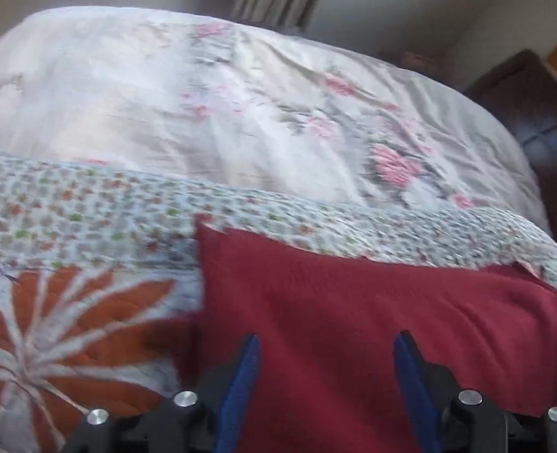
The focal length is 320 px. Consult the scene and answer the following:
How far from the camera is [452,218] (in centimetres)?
52.9

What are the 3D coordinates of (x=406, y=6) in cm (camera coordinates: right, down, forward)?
(67.0, -130.8, 142.1)

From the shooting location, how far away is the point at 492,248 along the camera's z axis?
478 millimetres

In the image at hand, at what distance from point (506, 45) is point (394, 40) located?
683 mm

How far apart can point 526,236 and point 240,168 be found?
0.601 meters

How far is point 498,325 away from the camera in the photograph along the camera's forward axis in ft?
0.924

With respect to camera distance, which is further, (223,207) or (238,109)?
(238,109)

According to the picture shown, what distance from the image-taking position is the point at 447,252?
46.7 cm

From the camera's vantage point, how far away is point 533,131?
3.363ft

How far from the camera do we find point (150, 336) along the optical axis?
19.1 centimetres

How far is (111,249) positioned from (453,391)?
0.918ft

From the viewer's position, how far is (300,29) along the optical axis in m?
1.508

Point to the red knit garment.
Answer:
(378,317)

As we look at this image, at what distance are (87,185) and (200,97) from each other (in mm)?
486

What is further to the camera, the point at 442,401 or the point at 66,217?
the point at 66,217

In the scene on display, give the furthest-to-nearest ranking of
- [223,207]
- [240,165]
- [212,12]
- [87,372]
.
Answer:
[212,12], [240,165], [223,207], [87,372]

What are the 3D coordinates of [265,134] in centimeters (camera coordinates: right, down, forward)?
(-3.3, -21.1, 71.2)

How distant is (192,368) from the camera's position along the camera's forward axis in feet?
0.609
